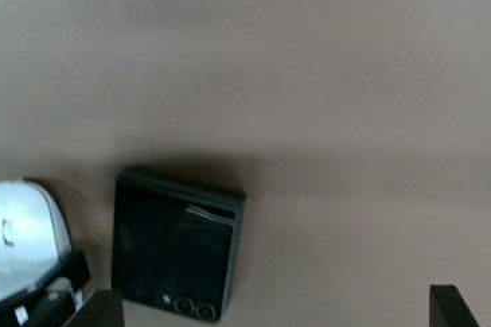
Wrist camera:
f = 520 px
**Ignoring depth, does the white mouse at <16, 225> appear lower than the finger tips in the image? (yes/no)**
No.

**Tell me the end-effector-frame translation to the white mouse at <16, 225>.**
It's 0.159 meters to the left, 0.025 meters down and 0.135 meters forward.

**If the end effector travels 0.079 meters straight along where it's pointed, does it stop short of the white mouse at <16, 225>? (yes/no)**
yes

